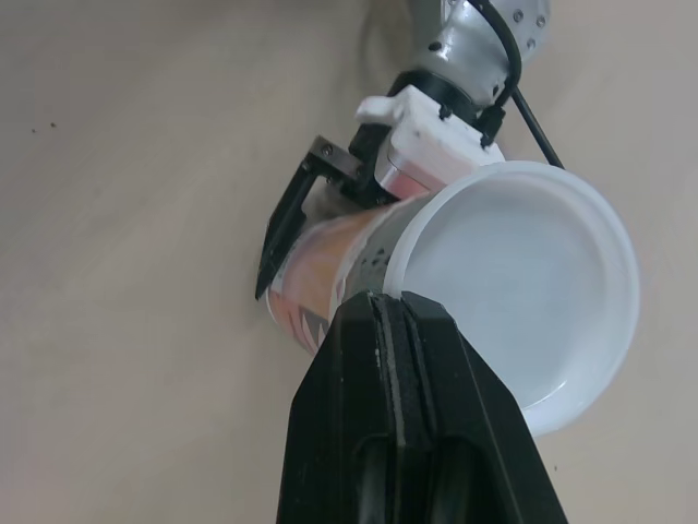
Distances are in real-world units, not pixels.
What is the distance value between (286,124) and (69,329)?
147 mm

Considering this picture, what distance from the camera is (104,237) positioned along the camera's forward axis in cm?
20.3

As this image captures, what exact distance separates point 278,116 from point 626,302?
0.183 metres

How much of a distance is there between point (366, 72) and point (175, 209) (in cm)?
13.0

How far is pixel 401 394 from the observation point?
6.3 cm

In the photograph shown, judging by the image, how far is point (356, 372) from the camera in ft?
0.213

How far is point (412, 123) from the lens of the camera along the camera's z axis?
0.509 ft

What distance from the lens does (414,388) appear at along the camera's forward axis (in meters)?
0.064

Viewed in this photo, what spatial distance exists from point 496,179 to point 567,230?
1.05 inches

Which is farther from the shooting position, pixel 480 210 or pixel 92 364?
pixel 92 364

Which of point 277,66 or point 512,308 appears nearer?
point 512,308

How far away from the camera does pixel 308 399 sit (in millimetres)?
64

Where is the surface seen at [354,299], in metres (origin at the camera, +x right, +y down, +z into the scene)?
(0.001, 0.007, 0.086)

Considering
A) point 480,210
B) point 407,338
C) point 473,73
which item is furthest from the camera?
point 473,73

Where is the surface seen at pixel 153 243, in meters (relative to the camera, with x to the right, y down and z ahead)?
(-0.097, -0.009, 0.210)

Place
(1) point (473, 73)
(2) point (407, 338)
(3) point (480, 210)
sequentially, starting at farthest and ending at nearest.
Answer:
(1) point (473, 73) > (3) point (480, 210) > (2) point (407, 338)

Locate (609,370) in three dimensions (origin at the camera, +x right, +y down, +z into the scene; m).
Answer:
(0.070, 0.029, 0.114)

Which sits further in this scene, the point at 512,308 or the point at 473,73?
the point at 473,73

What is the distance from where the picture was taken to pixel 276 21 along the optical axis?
0.226 meters

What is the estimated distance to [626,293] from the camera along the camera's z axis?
11.3cm

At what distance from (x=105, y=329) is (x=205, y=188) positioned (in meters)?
0.084

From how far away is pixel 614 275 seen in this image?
113 millimetres
